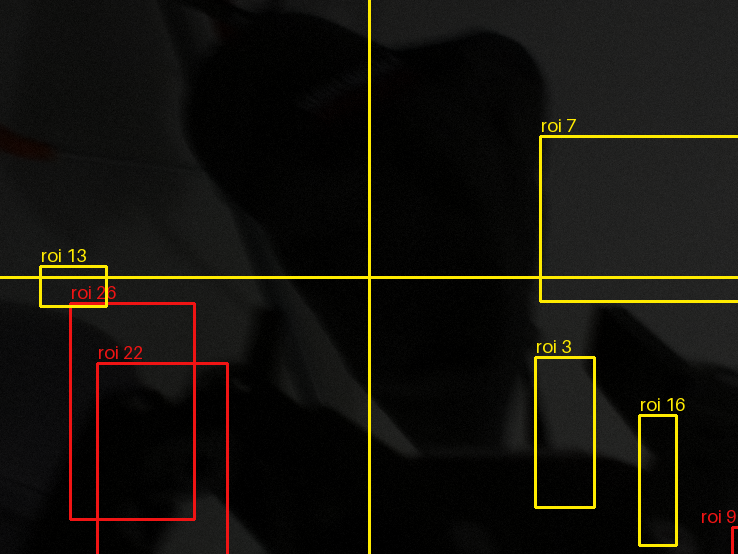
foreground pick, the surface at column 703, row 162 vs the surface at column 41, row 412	surface at column 41, row 412
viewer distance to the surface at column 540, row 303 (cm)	65.2
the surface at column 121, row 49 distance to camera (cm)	87.7
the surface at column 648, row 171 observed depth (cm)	67.5
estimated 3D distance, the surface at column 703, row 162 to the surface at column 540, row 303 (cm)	24.7
